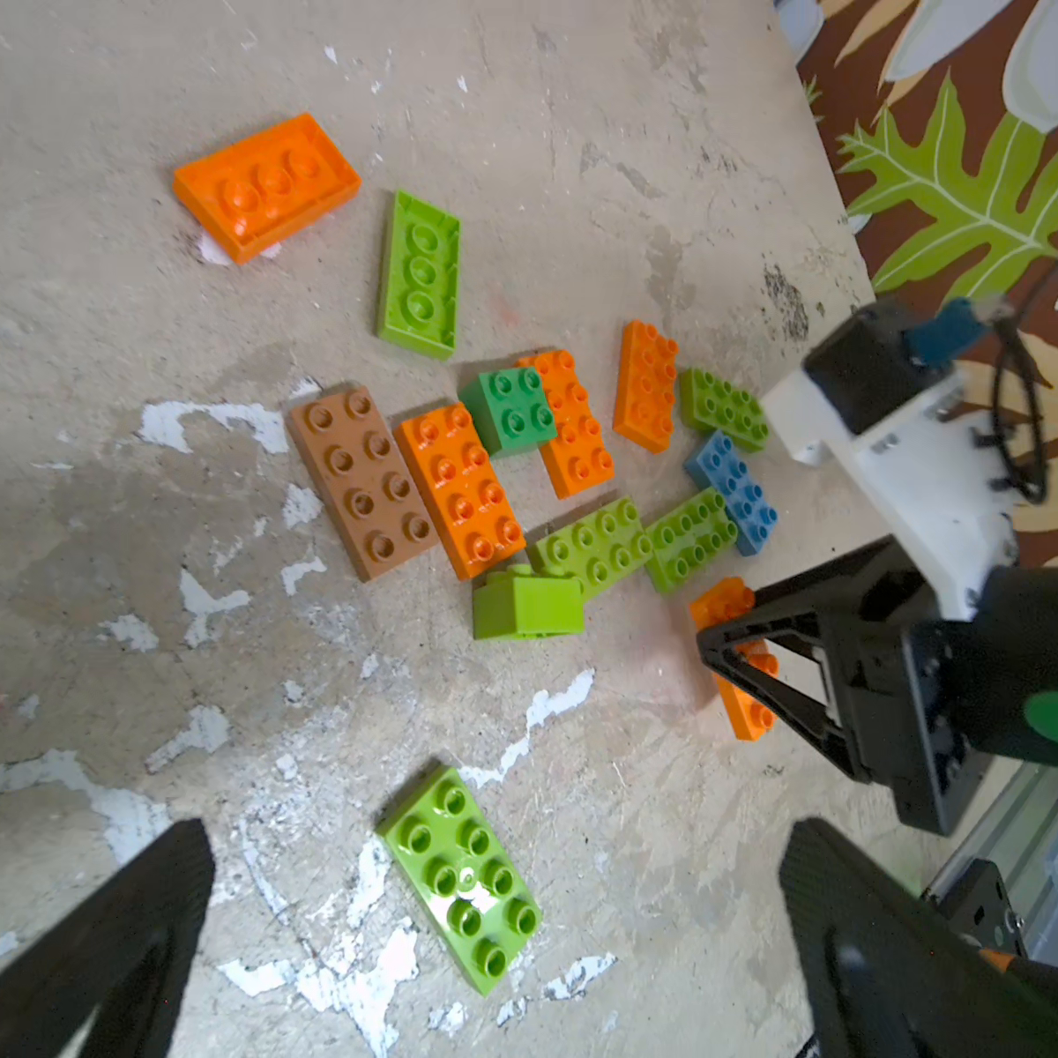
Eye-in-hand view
I want to know how far the blue brick at pixel x=734, y=493 is from the camera. Report lengths in cm. Number only.
Answer:
33.7
Roughly how long would you say the long orange brick at pixel x=463, y=489 is? Report lengths in cm. Number only.
Answer:
6.3
Could you figure out which of the lone lime brick at pixel x=463, y=879 and the flat lime brick at pixel x=691, y=540 is farther away?
Answer:
flat lime brick
what is distance of the lego bricks to the camera
Report lengths in cm. Number only.
Answer:
26.8
The upturned lime brick at pixel x=420, y=273 is how far from the camera? Report lengths in cm. Number only.
Answer:
25.6
